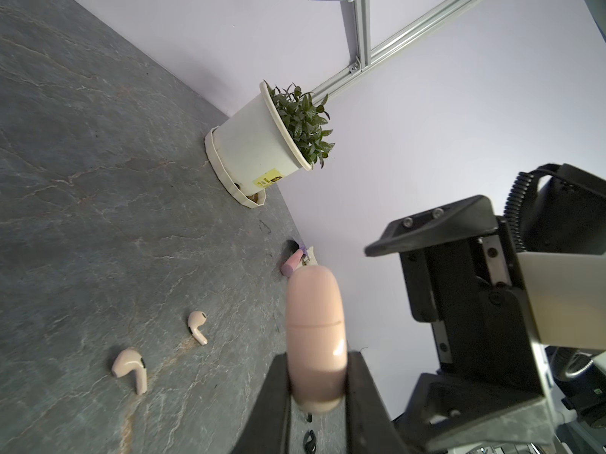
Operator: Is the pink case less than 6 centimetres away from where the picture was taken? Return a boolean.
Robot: false
